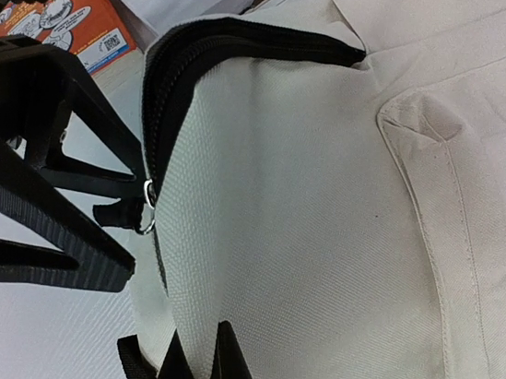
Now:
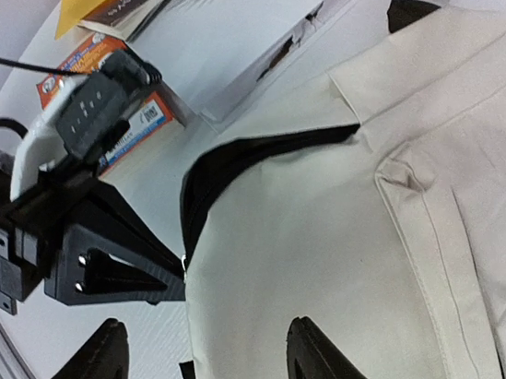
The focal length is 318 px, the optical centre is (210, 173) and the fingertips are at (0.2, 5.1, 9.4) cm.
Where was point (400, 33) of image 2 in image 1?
out of view
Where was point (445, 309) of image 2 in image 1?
[460, 287]
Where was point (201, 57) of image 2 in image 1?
out of view
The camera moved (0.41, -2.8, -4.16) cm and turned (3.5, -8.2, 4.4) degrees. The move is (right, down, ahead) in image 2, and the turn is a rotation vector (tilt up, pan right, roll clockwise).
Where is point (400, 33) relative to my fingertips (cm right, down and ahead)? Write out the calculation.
Match in image 1: out of view, so can't triangulate
Estimated depth ≈ 20.7 cm
Right of the camera ≈ 15.2 cm
Down from the camera ≈ -11.2 cm
From the fingertips = (right, down, depth) - fingertips = (15.2, -11.2, 20.7) - (0.2, 5.1, 9.4) = (15.0, -16.3, 11.3) cm
If I closed now, would that point be between the fingertips? no
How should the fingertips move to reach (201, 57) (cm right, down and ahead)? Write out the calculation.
Match in image 1: out of view, so can't triangulate
Estimated depth ≈ 25.7 cm
Right of the camera ≈ -0.8 cm
Down from the camera ≈ -9.7 cm
From the fingertips = (right, down, depth) - fingertips = (-0.8, -9.7, 25.7) - (0.2, 5.1, 9.4) = (-1.0, -14.8, 16.3) cm
If I closed now, would that point be between the fingertips? no
